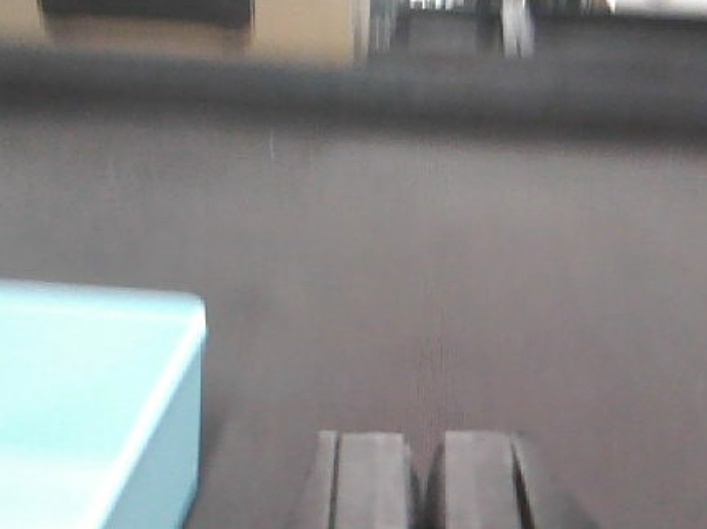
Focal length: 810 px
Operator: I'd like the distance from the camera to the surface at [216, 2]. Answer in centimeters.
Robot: I'd say 93 centimeters.
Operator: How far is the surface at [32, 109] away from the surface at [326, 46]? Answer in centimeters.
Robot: It's about 36 centimeters.
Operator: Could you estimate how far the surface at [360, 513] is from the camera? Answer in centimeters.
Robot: 9 centimeters, roughly.
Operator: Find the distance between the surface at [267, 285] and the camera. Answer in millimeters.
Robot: 647 millimeters, roughly.
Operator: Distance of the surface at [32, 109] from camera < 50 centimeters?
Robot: nope
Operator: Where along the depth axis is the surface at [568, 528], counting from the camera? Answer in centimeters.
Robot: 9 centimeters from the camera.
